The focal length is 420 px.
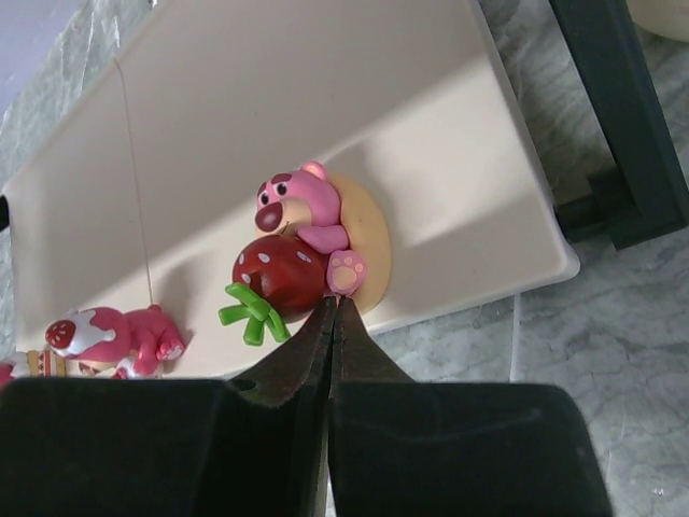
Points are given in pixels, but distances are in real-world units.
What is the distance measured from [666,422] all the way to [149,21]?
35.3 cm

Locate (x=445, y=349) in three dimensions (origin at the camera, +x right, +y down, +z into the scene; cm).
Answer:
(4.0, 4.0, 18.0)

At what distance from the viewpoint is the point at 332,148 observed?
18.6 centimetres

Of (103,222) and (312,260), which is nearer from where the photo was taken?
(312,260)

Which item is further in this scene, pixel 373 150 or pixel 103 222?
pixel 103 222

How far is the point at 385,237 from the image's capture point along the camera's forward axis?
0.16 m

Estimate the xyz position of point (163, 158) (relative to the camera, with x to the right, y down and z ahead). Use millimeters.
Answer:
(-118, -61, 264)

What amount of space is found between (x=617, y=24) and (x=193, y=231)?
8.42 inches

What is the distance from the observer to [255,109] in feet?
0.71

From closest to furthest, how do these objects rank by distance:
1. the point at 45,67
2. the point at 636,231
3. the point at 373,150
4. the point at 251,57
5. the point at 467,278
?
the point at 636,231, the point at 467,278, the point at 373,150, the point at 251,57, the point at 45,67

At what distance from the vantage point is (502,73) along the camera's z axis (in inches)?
5.92

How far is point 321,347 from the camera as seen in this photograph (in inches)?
3.84

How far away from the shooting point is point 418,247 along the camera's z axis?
0.16m

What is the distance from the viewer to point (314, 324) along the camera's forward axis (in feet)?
0.38

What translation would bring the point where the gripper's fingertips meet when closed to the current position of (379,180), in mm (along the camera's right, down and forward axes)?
(16, -49, 22)

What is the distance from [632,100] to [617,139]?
1.0cm

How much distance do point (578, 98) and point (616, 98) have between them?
0.06 meters

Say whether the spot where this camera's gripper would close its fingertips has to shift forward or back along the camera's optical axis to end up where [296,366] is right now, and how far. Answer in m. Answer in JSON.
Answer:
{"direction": "back", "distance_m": 0.063}

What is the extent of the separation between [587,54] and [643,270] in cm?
7.9

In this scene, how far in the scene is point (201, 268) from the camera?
9.26 inches

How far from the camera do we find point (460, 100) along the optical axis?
0.501ft

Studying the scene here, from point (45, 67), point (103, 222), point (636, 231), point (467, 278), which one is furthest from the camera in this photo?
point (45, 67)

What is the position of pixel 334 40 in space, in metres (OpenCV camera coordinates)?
(-0.008, -0.097, 0.189)

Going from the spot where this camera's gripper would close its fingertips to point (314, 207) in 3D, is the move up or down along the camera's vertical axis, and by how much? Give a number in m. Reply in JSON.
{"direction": "up", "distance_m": 0.036}

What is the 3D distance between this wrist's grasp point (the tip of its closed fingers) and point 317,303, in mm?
10

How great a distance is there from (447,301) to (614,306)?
5.7 cm

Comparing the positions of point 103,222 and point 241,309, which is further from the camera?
point 103,222
